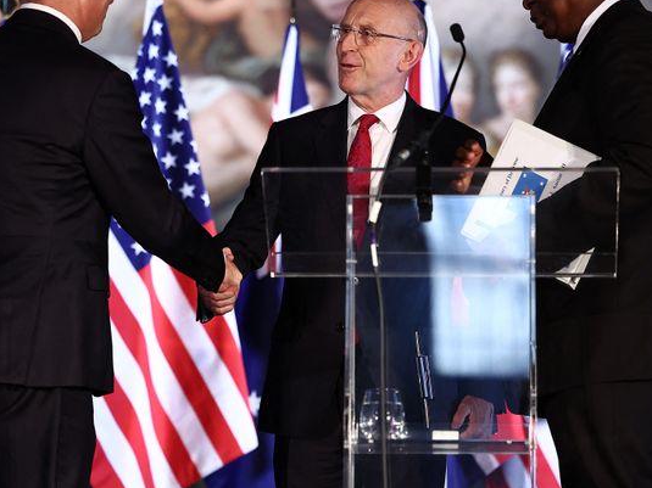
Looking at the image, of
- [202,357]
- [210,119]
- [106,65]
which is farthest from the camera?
[210,119]

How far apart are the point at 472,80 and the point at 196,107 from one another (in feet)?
3.67

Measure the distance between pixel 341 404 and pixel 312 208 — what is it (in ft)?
4.77

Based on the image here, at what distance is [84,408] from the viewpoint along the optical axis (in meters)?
6.19

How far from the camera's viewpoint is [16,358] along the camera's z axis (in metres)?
5.98

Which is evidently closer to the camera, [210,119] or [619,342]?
[619,342]

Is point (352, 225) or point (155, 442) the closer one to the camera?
point (352, 225)

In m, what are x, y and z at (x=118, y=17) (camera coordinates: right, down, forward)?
(-0.85, -0.93, 11.46)

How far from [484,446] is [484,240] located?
0.39m

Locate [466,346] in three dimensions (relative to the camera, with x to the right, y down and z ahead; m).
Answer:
(0.26, 0.19, 5.23)

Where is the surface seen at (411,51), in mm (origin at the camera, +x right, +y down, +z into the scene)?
(236, -532, 7730)

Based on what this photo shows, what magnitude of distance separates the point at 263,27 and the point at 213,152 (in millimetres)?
553

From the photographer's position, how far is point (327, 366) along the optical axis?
23.3ft

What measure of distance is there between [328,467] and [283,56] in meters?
3.33

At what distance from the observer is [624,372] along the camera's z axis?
5.91 meters

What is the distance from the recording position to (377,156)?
750 cm

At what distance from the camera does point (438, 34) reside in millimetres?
11249

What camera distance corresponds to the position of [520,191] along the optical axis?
5.37 meters

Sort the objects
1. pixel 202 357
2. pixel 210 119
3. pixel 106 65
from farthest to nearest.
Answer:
pixel 210 119, pixel 202 357, pixel 106 65

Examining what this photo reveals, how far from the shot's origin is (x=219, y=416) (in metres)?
9.38

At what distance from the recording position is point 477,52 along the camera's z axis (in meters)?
11.3

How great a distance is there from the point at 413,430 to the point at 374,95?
248cm

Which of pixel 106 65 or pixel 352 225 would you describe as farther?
pixel 106 65
